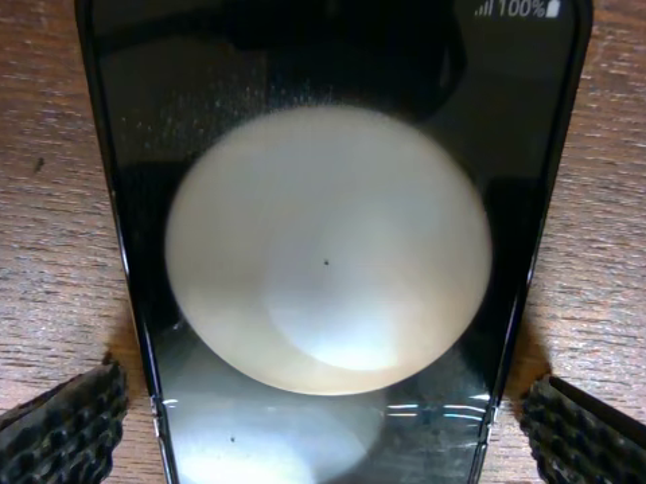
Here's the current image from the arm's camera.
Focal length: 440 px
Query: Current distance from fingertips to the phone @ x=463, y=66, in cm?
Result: The Euclidean distance from the gripper fingertips to the phone @ x=463, y=66 is 7.0 cm.
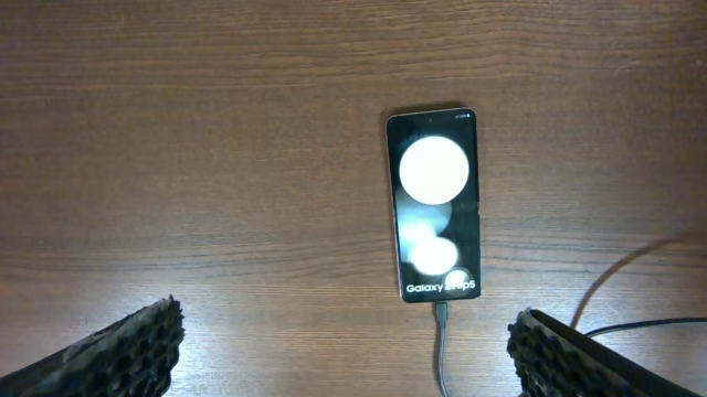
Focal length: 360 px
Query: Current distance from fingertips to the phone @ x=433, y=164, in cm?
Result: The Euclidean distance from the gripper fingertips to the phone @ x=433, y=164 is 21.8 cm.
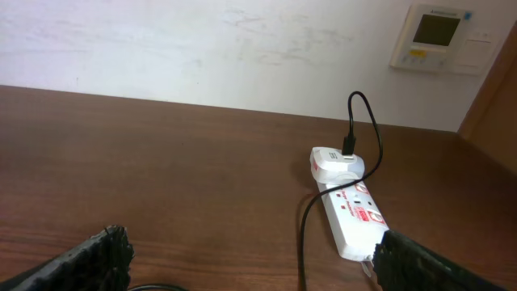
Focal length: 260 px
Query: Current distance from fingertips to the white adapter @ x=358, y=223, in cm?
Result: The Euclidean distance from the gripper fingertips to the white adapter @ x=358, y=223 is 24.7 cm.
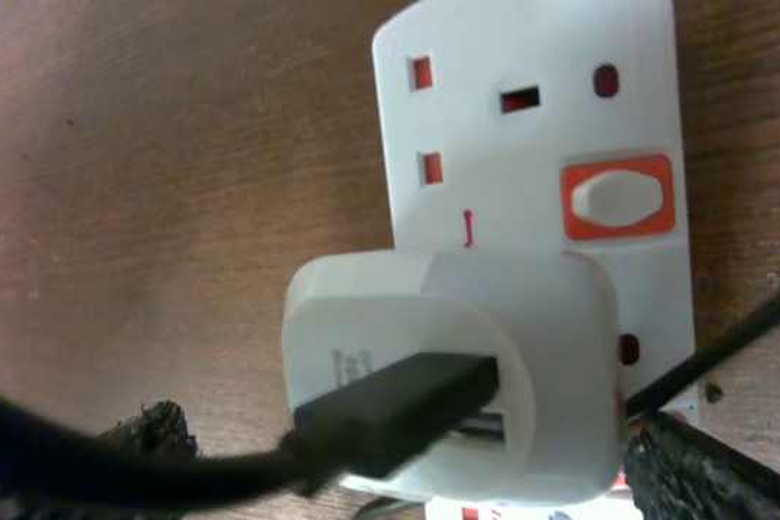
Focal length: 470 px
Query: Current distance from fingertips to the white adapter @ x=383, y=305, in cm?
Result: The Euclidean distance from the gripper fingertips to the white adapter @ x=383, y=305 is 3.0 cm.
